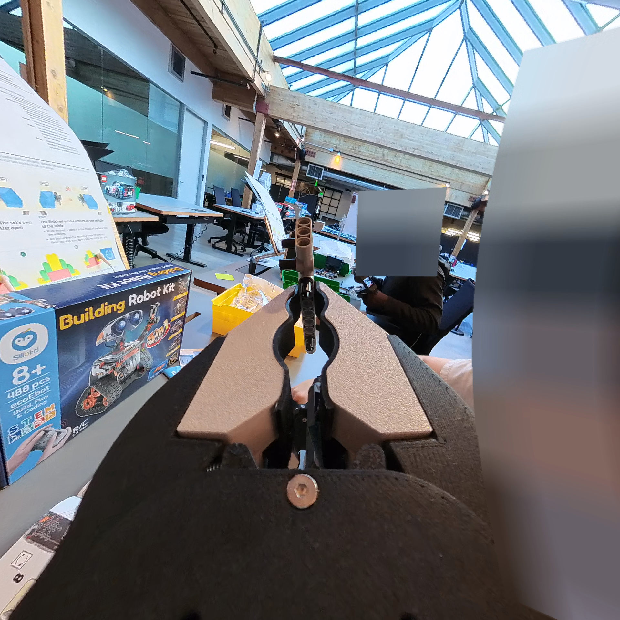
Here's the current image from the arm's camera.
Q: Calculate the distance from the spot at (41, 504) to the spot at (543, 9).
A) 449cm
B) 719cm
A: B
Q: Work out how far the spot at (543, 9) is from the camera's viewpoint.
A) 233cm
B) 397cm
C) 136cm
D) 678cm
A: B
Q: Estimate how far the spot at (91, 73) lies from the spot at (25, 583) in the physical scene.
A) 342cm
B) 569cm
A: B
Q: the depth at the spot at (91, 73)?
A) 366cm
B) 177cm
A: A
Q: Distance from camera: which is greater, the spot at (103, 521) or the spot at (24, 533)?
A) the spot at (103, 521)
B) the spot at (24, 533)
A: B
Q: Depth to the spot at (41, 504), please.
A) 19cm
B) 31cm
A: B
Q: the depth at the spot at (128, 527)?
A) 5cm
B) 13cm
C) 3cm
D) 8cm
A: A
